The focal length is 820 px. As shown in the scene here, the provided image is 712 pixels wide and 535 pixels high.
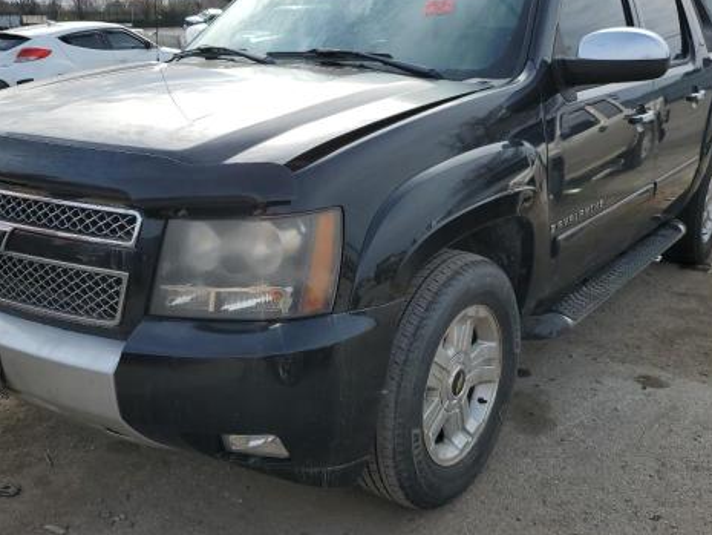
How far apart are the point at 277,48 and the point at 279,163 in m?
1.56

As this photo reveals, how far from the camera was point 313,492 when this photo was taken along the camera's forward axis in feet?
9.41

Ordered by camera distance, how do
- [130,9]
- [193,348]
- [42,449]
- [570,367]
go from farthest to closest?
1. [130,9]
2. [570,367]
3. [42,449]
4. [193,348]

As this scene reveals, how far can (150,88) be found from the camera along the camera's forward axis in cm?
285

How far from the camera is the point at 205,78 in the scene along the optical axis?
3.01 m

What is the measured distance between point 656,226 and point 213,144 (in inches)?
124

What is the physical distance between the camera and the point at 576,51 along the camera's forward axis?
3152mm

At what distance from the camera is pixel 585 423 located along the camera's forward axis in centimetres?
335

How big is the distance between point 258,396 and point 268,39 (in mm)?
1982

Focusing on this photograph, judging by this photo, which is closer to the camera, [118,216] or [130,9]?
[118,216]

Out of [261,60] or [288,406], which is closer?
[288,406]

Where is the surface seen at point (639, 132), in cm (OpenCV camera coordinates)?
(128, -61, 370)

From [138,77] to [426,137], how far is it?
4.33 feet

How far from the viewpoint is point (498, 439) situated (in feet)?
10.4

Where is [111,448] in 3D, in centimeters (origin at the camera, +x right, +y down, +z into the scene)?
(-93, 68, 308)

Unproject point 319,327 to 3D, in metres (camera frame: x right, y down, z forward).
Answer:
(-0.09, 0.15, 2.08)

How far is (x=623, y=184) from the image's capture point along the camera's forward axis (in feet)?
12.0

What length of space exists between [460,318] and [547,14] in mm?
1279

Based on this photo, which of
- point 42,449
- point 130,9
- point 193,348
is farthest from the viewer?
point 130,9

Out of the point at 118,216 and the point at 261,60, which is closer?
the point at 118,216

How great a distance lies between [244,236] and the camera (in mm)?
2050

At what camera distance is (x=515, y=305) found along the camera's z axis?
283 cm

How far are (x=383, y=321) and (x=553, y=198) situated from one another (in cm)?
111
